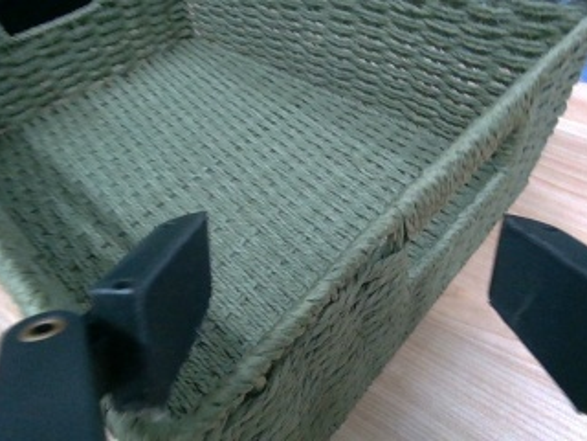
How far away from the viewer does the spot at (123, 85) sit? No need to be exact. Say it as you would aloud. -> Forty centimetres.
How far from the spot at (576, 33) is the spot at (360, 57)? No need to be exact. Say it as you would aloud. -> Seventeen centimetres.
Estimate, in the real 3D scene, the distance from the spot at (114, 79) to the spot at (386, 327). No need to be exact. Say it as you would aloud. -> Thirty-eight centimetres.
